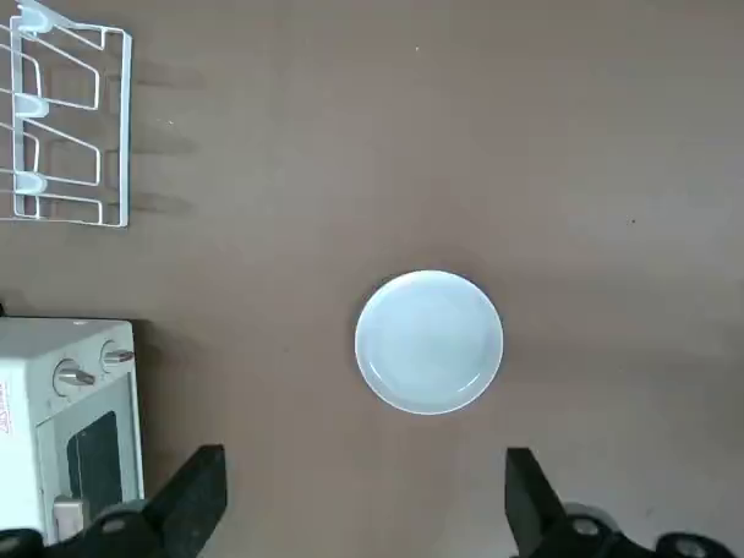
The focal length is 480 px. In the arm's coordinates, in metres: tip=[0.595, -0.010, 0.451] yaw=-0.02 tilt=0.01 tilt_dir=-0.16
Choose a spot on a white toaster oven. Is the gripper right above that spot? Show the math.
White toaster oven: pixel (67, 417)
Going straight down, the gripper lands at: (390, 296)
Error right in the image ≈ -0.317 m
Error up in the image ≈ -0.102 m
Image right, in the arm's axes = (cos(yaw), sin(yaw)) = (cos(-0.02), sin(-0.02)) = (1.000, -0.020)
Image up, in the arm's axes = (-sin(yaw), cos(yaw)) = (0.020, 1.000)
Move = error right * image right + error up * image up = -0.317 * (1.000, -0.020) + (-0.102) * (0.020, 1.000) = (-0.319, -0.096) m
New position = tip + move = (0.595, -0.010) + (-0.319, -0.096) = (0.276, -0.106) m
Length of the move = sqrt((-0.319)^2 + (-0.096)^2) = 0.333 m
Lined up (within 0.02 m)? 0.333 >= 0.02, so no
